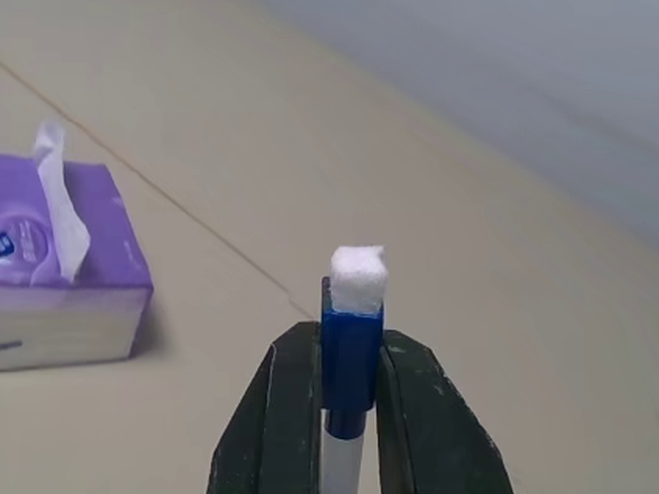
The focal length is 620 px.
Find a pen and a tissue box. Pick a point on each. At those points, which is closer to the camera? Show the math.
Pen: pixel (353, 296), depth ~ 12.0 cm
Tissue box: pixel (16, 313), depth ~ 30.9 cm
Compare the depths: 12.0 < 30.9
Answer: pen
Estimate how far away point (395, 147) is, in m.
0.848
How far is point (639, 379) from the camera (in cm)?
60.6
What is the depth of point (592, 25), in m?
1.257
